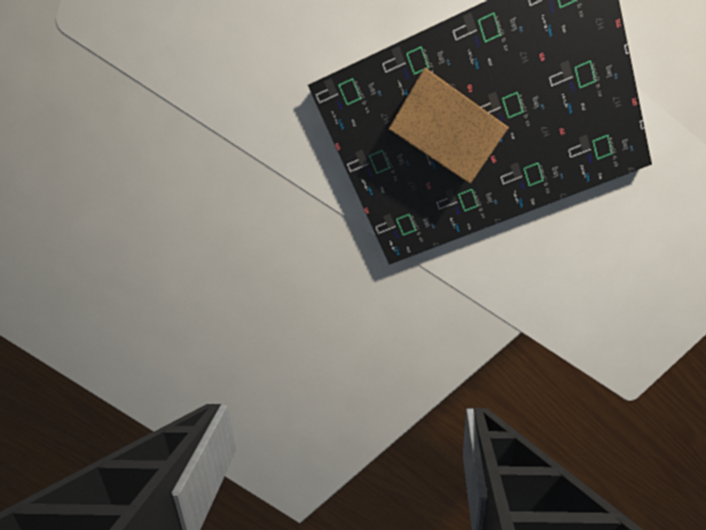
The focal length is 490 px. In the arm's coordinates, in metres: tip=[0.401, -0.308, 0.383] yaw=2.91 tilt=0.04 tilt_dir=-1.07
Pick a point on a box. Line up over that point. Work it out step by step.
Box: pixel (447, 126)
Going straight down, the gripper lands at: (403, 185)
Gap right in the image ≈ 0.033 m
Gap up in the image ≈ 0.050 m
Image right, in the arm's axes = (cos(yaw), sin(yaw)) = (cos(2.91), sin(2.91)) = (-0.973, 0.230)
Image up, in the arm's axes = (-sin(yaw), cos(yaw)) = (-0.230, -0.973)
Move = gap right * image right + gap up * image up = 0.033 * (-0.973, 0.230) + 0.050 * (-0.230, -0.973) = (-0.044, -0.041) m
Target = tip + move = (0.401, -0.308) + (-0.044, -0.041) = (0.357, -0.349) m
Distance to move = sqrt((-0.044)^2 + (-0.041)^2) = 0.060 m
Lined up already (within 0.02 m)? 0.060 >= 0.02, so no
